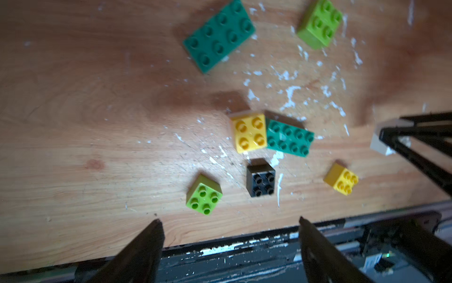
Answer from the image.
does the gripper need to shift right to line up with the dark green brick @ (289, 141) Yes.
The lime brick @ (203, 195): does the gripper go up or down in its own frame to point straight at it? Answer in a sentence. In gripper coordinates, pointing straight at the lime brick @ (203, 195) requires the gripper to move down.
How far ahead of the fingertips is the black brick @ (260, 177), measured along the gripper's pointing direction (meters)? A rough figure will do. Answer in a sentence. The forward offset of the black brick @ (260, 177) from the gripper's fingertips along the tool axis is 0.09 m.
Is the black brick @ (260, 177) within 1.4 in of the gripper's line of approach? No.
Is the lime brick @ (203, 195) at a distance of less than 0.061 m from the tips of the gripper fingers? No.
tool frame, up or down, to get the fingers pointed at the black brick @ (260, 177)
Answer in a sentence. In the gripper's own frame, the vertical direction toward the black brick @ (260, 177) is down.
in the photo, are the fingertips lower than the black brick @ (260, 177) Yes.
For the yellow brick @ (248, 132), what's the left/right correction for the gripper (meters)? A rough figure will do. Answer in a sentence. In the left-right direction, the yellow brick @ (248, 132) is displaced from the claw by 0.02 m to the right.
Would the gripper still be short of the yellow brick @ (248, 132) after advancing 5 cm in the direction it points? Yes.
